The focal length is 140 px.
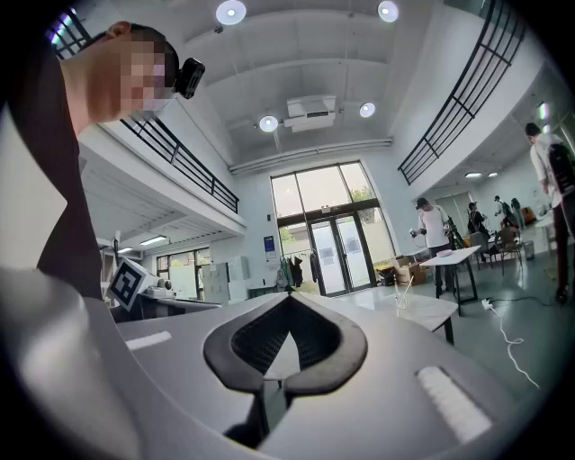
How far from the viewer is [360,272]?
3.582 meters

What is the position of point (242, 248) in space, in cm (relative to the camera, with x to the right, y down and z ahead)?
(-131.9, 53.1, 387.1)

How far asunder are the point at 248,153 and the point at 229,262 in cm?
388.8

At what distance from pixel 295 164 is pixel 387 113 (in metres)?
3.875

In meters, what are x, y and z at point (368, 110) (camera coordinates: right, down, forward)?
(2.344, -3.466, 2.775)

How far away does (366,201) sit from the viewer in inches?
156.95

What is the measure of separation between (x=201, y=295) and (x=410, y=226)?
23.081 ft

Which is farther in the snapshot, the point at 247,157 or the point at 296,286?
the point at 247,157

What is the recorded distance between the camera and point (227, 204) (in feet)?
12.007

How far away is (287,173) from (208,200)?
3.058 metres

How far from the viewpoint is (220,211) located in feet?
9.503

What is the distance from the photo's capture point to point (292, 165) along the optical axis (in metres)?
4.318

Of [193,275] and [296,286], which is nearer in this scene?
[296,286]

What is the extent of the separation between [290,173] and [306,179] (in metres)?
0.637

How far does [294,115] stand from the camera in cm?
315.1

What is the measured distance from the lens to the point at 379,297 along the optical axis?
8.382 feet

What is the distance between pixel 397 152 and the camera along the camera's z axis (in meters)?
3.624

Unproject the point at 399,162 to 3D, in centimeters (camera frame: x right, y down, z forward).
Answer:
(397.3, -238.5, 369.5)

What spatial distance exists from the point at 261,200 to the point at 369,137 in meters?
4.714

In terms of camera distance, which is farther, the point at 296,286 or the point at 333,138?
the point at 333,138

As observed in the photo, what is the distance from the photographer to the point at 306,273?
12.287ft
